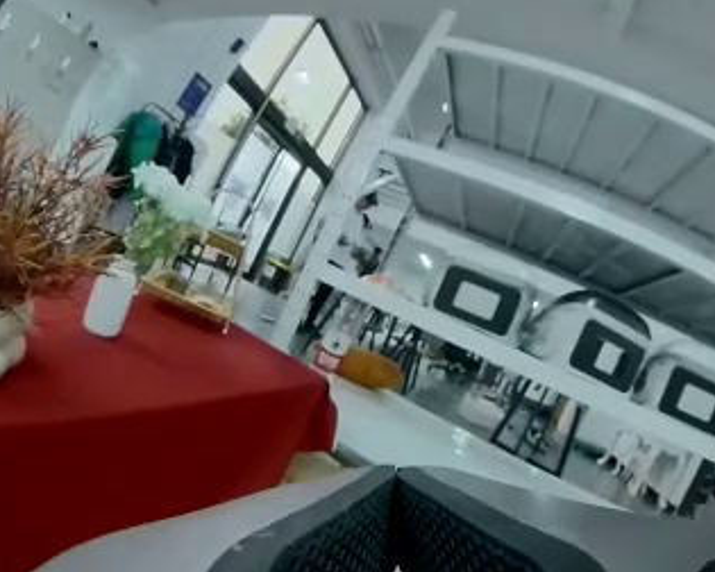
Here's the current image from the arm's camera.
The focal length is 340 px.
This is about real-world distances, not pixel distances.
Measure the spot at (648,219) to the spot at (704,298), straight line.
around 0.60 m
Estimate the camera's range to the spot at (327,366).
around 1.09 m
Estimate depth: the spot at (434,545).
around 0.08 m
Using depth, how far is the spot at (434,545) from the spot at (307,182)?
around 6.59 m
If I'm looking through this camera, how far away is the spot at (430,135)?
around 6.75 m
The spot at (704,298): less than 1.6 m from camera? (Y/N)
Y
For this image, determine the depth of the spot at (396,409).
around 1.25 m
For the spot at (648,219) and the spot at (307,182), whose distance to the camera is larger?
the spot at (307,182)
